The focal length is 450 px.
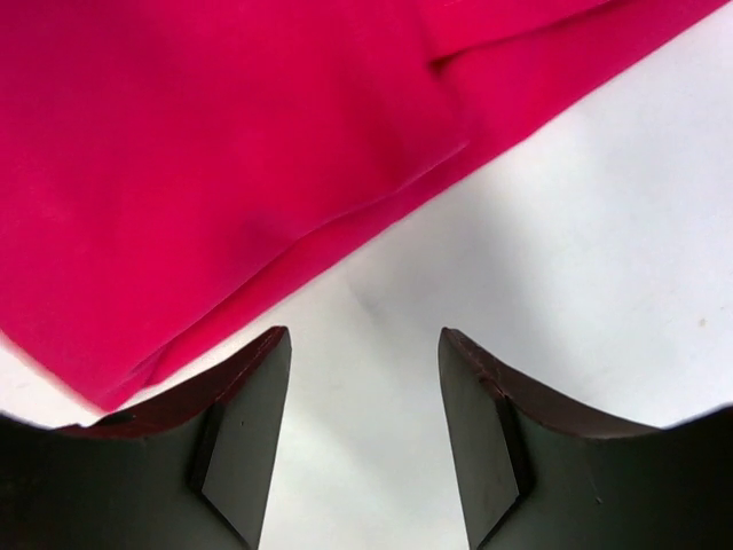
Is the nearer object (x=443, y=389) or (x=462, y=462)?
(x=462, y=462)

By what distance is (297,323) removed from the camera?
0.204 meters

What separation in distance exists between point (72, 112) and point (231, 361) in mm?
118

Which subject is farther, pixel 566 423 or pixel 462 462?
pixel 462 462

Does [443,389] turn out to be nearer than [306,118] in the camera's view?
Yes

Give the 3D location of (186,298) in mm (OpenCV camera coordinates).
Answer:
(-71, 10, 182)

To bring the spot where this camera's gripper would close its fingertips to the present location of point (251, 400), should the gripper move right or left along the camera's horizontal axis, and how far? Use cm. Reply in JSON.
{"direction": "left", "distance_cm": 2.5}

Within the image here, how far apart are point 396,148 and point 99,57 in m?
0.108

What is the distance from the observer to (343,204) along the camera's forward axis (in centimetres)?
17.6

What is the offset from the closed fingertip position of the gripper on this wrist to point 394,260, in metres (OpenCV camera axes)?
(0.014, -0.026, 0.045)

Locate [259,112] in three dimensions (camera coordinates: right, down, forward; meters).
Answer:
(-0.037, -0.058, 0.164)

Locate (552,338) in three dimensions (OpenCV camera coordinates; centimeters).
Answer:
(9.0, 3.1, 21.2)

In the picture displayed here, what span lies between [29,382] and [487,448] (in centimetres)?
22.0

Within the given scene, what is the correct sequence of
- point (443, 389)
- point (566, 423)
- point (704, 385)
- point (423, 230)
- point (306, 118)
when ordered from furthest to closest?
point (704, 385), point (423, 230), point (306, 118), point (443, 389), point (566, 423)

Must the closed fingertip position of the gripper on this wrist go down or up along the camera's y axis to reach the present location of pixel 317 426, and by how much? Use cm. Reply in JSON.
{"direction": "down", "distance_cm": 5.7}

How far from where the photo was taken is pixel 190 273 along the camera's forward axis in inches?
7.05

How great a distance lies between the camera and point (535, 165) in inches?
7.12

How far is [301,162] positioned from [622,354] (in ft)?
0.577

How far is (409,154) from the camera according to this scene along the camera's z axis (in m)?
0.171

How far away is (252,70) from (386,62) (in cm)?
4.7

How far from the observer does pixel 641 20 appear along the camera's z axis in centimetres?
15.9

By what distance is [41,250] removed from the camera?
0.176m

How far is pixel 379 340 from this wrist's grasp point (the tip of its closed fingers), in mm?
62

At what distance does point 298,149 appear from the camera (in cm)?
16.9

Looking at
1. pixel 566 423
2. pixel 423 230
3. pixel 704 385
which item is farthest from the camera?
pixel 704 385

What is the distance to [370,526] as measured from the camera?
25.5cm

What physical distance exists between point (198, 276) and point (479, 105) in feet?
0.416
